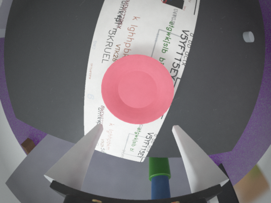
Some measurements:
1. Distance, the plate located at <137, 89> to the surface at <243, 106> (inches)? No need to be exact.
Around 14 inches.
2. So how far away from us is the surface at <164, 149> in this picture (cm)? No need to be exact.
Its depth is about 29 centimetres.
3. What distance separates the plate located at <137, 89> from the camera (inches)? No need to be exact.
That's 9 inches.
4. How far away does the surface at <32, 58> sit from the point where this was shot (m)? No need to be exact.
I'd say 0.21 metres.
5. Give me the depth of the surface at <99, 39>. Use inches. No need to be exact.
The surface at <99, 39> sits about 8 inches away.
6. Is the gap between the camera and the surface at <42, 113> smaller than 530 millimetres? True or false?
True.
